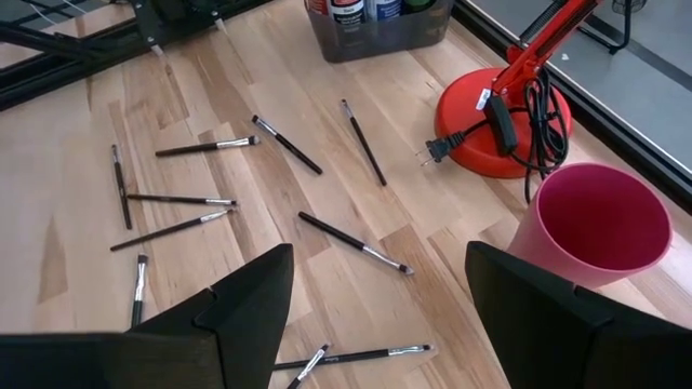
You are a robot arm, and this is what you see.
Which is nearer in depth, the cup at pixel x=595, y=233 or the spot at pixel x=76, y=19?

I'd say the cup at pixel x=595, y=233.

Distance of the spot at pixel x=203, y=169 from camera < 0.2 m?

no

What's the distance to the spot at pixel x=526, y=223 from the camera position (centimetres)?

Its depth is about 24.6 cm.

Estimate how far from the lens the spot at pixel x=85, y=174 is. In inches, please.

17.7 in, roughly.

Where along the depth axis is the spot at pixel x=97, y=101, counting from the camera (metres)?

That's 0.516 m.

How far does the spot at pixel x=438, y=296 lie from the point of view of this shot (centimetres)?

Its depth is about 32.7 cm.

